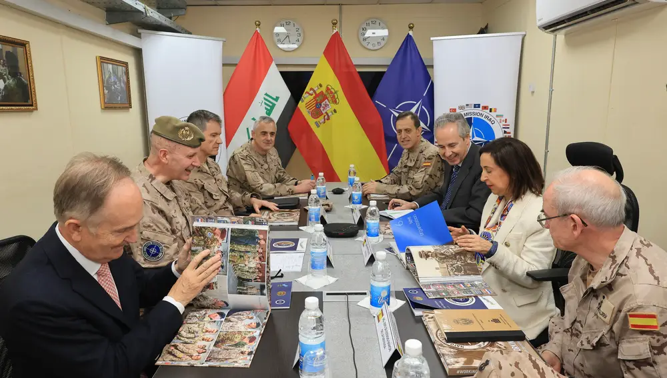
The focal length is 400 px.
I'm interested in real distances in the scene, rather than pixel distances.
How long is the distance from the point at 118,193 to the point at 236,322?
56 cm

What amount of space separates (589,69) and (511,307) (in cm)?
221

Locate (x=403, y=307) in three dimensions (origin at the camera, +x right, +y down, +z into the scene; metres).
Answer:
(0.26, 0.44, 1.49)

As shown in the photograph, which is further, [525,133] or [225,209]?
[525,133]

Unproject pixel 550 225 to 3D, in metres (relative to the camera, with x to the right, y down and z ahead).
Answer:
(0.74, 0.12, 1.36)

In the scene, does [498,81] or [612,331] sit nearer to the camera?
[612,331]

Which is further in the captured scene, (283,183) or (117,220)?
(283,183)

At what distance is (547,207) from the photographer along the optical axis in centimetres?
138

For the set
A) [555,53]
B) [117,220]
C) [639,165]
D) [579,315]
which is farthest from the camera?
[555,53]

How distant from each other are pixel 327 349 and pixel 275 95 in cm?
412

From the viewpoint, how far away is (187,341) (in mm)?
1247

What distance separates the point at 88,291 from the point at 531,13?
4.45 meters

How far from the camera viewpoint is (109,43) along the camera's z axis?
379 centimetres

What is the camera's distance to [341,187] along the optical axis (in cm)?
400

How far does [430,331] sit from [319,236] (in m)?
0.76

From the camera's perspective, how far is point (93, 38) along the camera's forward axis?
3.49 metres

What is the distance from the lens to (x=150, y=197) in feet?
5.83

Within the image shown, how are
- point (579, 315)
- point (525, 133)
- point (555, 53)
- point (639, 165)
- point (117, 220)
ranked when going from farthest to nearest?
point (525, 133) > point (555, 53) > point (639, 165) > point (579, 315) > point (117, 220)

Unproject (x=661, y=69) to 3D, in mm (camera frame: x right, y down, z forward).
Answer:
(1936, -709, 2355)

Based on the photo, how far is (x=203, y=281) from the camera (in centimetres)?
130

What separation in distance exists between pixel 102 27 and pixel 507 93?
158 inches

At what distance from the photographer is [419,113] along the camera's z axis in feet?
16.1

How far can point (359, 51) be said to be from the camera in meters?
5.32
